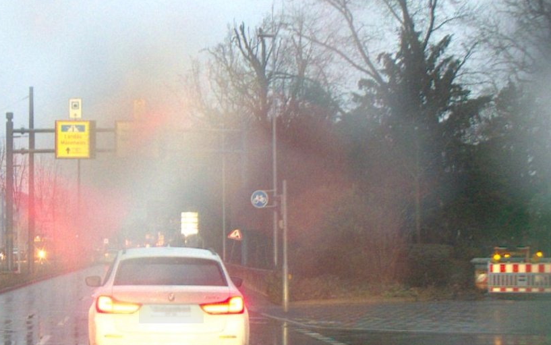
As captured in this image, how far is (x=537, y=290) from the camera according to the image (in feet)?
119

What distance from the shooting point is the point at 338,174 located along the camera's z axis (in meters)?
40.7

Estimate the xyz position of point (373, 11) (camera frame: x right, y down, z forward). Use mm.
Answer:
(4597, -7220, 52904)

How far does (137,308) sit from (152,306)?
17 cm

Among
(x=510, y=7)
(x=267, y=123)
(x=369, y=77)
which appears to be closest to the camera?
(x=267, y=123)

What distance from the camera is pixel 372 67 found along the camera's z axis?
54107 millimetres

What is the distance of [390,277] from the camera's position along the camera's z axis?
3500 cm

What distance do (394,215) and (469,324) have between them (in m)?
7.31

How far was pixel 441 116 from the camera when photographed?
4629 cm

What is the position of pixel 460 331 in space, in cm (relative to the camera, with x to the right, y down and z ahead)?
(607, 503, 3671)

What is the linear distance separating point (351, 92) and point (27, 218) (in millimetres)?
15753

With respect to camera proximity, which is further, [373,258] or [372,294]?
[373,258]

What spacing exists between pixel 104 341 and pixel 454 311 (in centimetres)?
2666

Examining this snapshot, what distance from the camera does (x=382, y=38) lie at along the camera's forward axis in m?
53.1

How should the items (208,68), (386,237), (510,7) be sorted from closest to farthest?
(386,237)
(208,68)
(510,7)

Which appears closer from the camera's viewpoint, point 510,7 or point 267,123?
point 267,123

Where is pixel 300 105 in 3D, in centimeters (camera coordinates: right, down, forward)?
(95, -244, 4272)

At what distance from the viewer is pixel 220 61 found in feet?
167

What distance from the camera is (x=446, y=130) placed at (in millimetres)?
45294

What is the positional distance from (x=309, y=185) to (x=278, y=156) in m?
3.08

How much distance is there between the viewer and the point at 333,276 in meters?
33.9

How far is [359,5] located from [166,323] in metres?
45.7

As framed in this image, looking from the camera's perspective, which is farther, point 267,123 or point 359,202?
point 267,123
